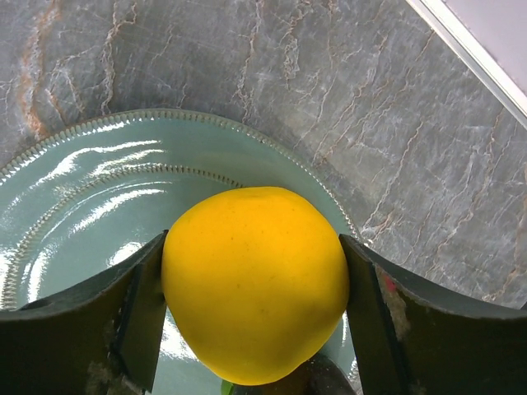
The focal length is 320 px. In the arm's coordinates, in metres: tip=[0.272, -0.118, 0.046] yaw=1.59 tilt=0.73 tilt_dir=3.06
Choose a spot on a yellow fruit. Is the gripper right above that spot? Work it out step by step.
Yellow fruit: at (255, 280)
Going straight down, the gripper lands at: (257, 243)
Gap right in the image ~ -0.004 m
Gap up in the image ~ -0.001 m
Image right, in the arm's axes = (cos(yaw), sin(yaw)) = (cos(1.59), sin(1.59)) = (-0.019, 1.000)
Image up, in the arm's axes = (-sin(yaw), cos(yaw)) = (-1.000, -0.019)
Move = gap right * image right + gap up * image up = -0.004 * (-0.019, 1.000) + (-0.001) * (-1.000, -0.019) = (0.001, -0.004) m
Goal = tip + move = (0.272, -0.118) + (0.001, -0.004) = (0.273, -0.122) m
Distance to move = sqrt(0.001**2 + (-0.004)**2) = 0.004 m
Lined up (within 0.02 m)? 0.004 < 0.02, so yes
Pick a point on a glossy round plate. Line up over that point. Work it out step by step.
Glossy round plate: at (95, 189)
Going straight down, the gripper lands at: (257, 243)
Gap right in the image ~ -0.081 m
Gap up in the image ~ 0.024 m
Image right, in the arm's axes = (cos(yaw), sin(yaw)) = (cos(1.59), sin(1.59)) = (-0.019, 1.000)
Image up, in the arm's axes = (-sin(yaw), cos(yaw)) = (-1.000, -0.019)
Move = gap right * image right + gap up * image up = -0.081 * (-0.019, 1.000) + 0.024 * (-1.000, -0.019) = (-0.022, -0.081) m
Goal = tip + move = (0.272, -0.118) + (-0.022, -0.081) = (0.250, -0.199) m
Distance to move = sqrt((-0.022)**2 + (-0.081)**2) = 0.084 m
Lined up before moving (within 0.02 m)? 0.084 >= 0.02, so no
